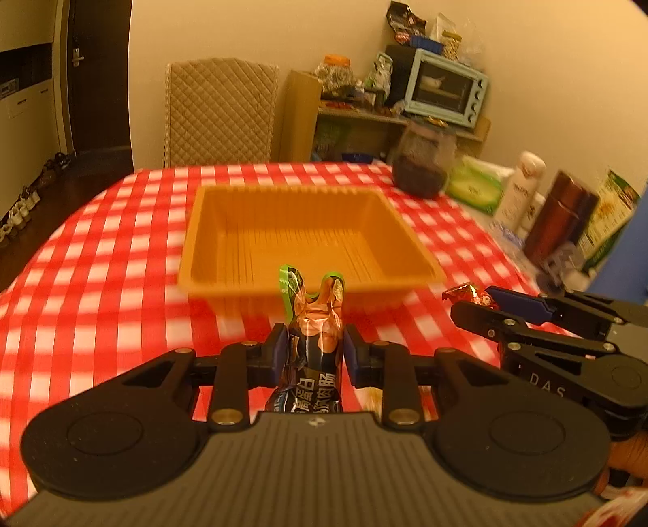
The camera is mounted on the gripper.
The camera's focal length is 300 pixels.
Question: Pixel (261, 268) — depth in centimetres?
Answer: approx. 37.6 centimetres

Question: Pixel (468, 348) — depth in centimetres?
Answer: approx. 32.1 centimetres

Question: Pixel (470, 210) — depth in centimetres?
Answer: approx. 64.3 centimetres

Question: Pixel (521, 71) — depth in centimetres?
Answer: approx. 92.5 centimetres

Question: Pixel (476, 149) — depth in centimetres?
Answer: approx. 131.5 centimetres

Question: Pixel (81, 114) — depth in centimetres?
Answer: approx. 203.6 centimetres

Question: Report the depth value at pixel (182, 134). Measure in centimetres.
Answer: approx. 99.5 centimetres

